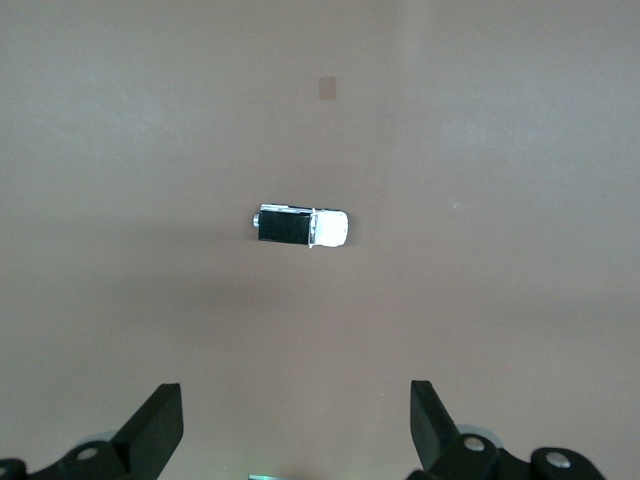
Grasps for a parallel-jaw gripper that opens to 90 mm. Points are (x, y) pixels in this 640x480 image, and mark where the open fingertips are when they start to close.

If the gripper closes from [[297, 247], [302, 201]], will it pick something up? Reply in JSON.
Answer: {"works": true}

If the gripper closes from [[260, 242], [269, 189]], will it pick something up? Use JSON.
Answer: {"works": false, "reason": "off_balance"}

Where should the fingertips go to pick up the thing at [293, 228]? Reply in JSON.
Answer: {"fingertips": [[298, 248], [301, 200]]}

